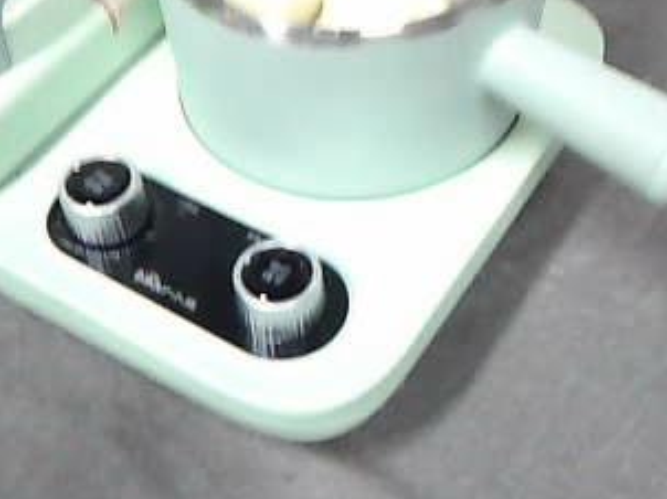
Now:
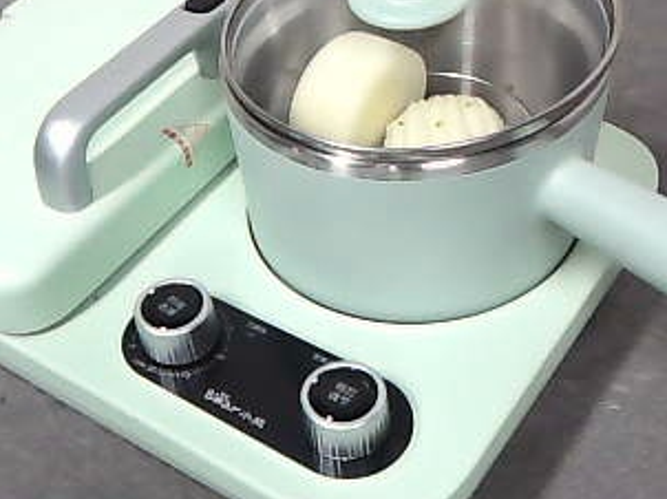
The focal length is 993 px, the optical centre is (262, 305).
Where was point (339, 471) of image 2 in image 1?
[272, 352]
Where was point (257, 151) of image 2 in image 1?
[186, 19]
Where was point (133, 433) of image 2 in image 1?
[59, 317]
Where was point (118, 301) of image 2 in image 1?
[41, 178]
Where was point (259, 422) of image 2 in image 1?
[190, 304]
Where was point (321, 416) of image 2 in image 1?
[254, 296]
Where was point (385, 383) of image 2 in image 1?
[320, 262]
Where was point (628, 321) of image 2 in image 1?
[567, 201]
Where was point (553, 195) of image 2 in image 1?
[496, 68]
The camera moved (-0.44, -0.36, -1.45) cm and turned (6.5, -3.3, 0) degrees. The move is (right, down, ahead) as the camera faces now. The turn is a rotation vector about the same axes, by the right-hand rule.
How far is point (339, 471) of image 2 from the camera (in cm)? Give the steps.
Match in image 1: (272, 352)
Lens distortion: small
Corrected for the turn = (272, 352) rotated by (-6.5, 3.3, 0) degrees = (330, 466)
Shift in x = 330 - 339 = -9 px, too small to triangulate
Depth ≈ 36.9 cm
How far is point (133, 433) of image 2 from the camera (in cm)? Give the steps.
Match in image 1: (59, 317)
Lens distortion: small
Corrected for the turn = (59, 317) rotated by (-6.5, 3.3, 0) degrees = (117, 430)
Shift in x = 117 - 133 = -16 px
Pixels from centre = 117 - 262 = -145 px
Depth = (focal length × move right - pixels from centre × move ahead) / shift = (993 × (-0.44) - (-145) × (-1.45)) / (-16) = (-436.92 - 210.25) / (-16) = -647.17 / (-16) = 40.4 cm
